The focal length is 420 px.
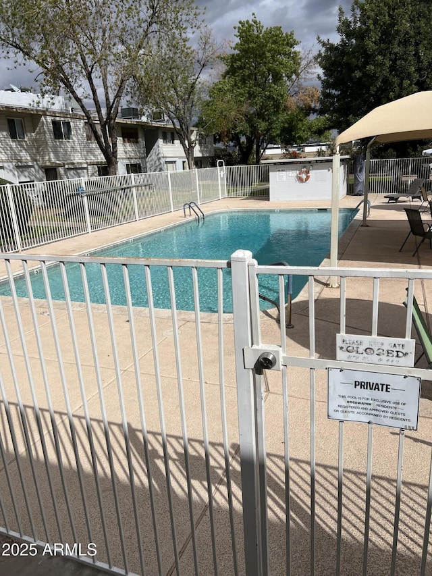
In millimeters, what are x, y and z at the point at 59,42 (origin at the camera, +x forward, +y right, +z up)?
(15656, -5790, 9040)

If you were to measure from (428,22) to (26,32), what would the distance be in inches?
761

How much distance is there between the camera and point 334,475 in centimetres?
272

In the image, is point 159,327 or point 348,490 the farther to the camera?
point 159,327

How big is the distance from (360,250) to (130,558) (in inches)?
331

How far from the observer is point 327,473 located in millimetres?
2752

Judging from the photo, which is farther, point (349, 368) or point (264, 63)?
point (264, 63)

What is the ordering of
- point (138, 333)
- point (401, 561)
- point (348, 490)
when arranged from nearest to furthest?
point (401, 561) → point (348, 490) → point (138, 333)

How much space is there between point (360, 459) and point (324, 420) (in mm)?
515

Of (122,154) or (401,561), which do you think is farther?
(122,154)

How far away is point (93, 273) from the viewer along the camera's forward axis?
10.3m

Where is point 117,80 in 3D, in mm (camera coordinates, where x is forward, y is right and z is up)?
(17422, -4060, 8508)

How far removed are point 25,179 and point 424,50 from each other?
23141 mm

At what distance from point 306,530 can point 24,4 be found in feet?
61.9

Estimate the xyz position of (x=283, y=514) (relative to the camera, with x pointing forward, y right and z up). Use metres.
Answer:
(2.44, 0.39, -1.30)

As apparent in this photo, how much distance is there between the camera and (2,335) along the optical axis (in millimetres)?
5914

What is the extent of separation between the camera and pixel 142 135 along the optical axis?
35.4 meters

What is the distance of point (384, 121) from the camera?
6246 mm

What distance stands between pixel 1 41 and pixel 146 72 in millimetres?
6035

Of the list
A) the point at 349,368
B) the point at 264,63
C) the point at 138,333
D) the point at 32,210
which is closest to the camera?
the point at 349,368

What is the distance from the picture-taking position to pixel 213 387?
4.00m

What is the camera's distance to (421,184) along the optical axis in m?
17.0

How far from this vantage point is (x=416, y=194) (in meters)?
16.5
